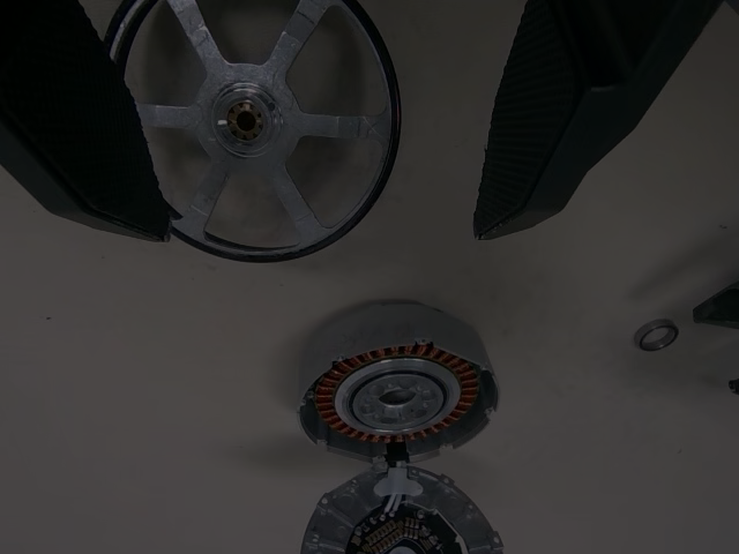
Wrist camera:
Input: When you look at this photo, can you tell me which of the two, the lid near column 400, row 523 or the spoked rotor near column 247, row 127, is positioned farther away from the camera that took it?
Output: lid
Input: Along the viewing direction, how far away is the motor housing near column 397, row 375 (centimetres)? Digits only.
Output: 20.4
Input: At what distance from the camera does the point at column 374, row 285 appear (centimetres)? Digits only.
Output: 20.2
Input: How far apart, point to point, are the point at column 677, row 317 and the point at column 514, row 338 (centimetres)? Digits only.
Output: 8.3
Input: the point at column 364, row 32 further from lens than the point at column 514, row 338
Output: no
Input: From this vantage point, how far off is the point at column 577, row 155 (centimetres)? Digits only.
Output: 6.6
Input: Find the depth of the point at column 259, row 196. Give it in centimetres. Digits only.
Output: 17.0
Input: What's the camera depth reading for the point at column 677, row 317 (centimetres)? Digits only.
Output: 22.9
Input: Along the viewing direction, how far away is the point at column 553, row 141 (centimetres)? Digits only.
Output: 6.4
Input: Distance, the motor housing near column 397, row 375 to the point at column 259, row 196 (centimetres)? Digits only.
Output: 9.7
